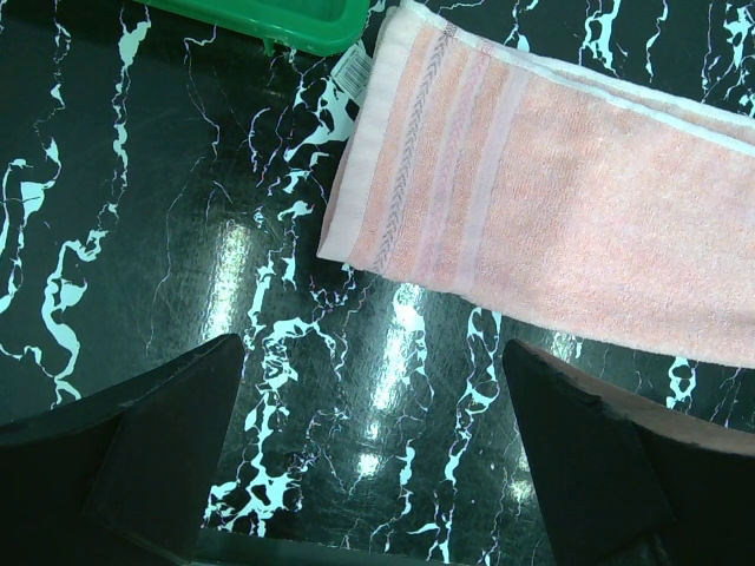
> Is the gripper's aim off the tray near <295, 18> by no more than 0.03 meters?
nope
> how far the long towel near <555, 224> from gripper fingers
8.2 inches, roughly.
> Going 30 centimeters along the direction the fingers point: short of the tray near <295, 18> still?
nope
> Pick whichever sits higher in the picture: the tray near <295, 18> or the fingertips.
In the picture, the tray near <295, 18> appears higher than the fingertips.
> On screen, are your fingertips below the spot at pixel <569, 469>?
Nope.
